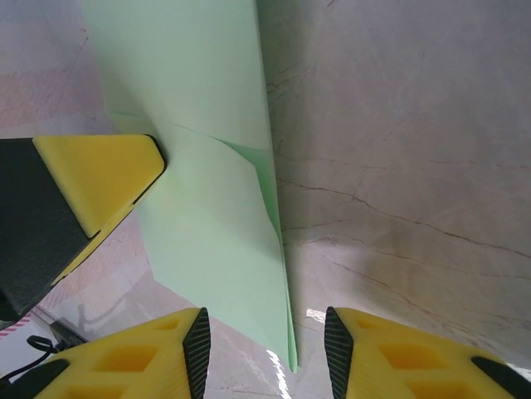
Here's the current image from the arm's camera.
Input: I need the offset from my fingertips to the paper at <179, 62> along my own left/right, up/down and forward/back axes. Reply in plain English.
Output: Using the gripper's own axes, the move from the fingertips to the paper at <179, 62> is 2.8 cm left, 6.6 cm up and 4.6 cm forward.
